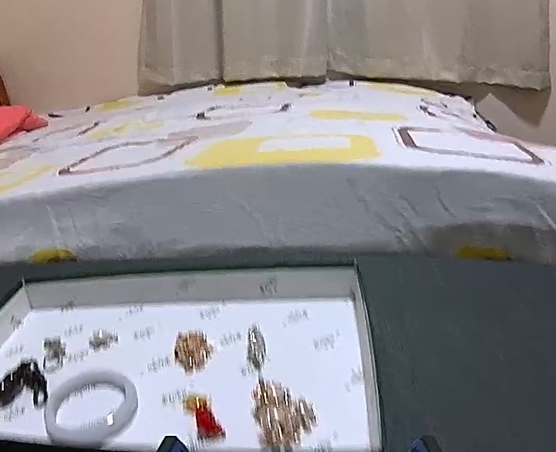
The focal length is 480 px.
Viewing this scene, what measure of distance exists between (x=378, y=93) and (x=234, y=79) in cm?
64.7

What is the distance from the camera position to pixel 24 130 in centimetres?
160.6

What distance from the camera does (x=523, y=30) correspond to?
1.64m

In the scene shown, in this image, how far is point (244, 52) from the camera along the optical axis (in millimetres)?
1833

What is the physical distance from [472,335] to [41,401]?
1.119ft

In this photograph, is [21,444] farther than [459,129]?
No

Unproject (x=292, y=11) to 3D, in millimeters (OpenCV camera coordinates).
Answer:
(48, -863, 1757)

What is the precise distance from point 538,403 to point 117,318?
35.1cm

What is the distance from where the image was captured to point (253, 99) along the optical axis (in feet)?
4.78

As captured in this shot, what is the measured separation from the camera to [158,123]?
43.94 inches

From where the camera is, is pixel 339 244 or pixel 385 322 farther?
pixel 339 244

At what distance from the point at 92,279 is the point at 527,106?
192.2 cm

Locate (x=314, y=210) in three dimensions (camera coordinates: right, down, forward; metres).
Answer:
(0.043, -0.018, 0.567)

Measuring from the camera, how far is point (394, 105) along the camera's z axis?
4.022 ft

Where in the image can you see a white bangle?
[92,408]

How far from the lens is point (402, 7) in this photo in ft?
5.53

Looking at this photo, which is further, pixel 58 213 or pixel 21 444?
pixel 58 213

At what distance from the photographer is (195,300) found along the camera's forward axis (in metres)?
0.42

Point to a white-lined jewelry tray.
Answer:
(362, 356)
